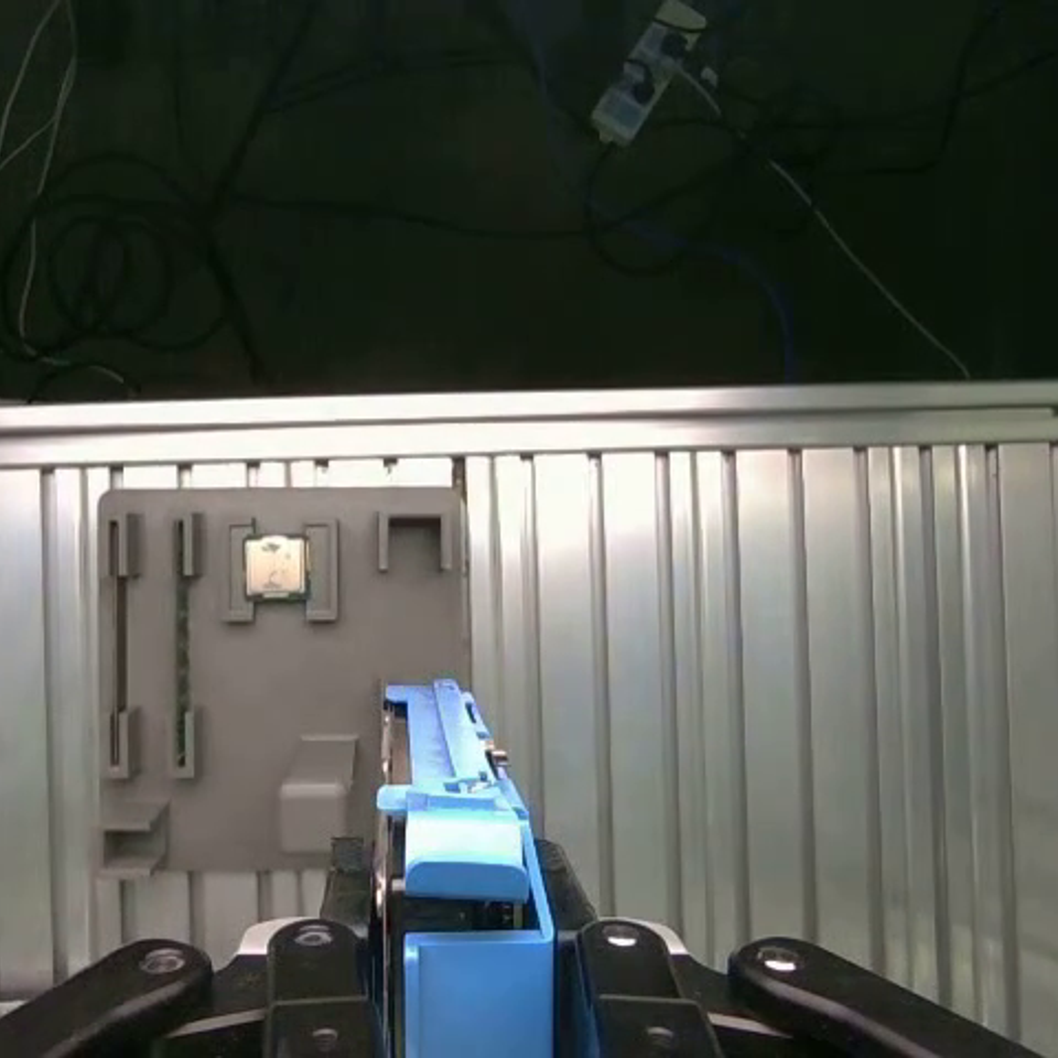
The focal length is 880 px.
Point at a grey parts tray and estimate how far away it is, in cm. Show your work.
Location: (265, 611)
Opposite edges: (282, 491), (285, 868)
Size in pixels = sqrt((285 - 282)^2 + (868 - 491)^2) = 377 px
Actual size ≈ 21.4 cm
Distance from the camera = focal length * actual size / size in pixels = 880 * 21.4 / 377 = 50.0 cm
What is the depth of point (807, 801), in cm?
50.6
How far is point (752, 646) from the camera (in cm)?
50.8
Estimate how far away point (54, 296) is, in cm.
132.8
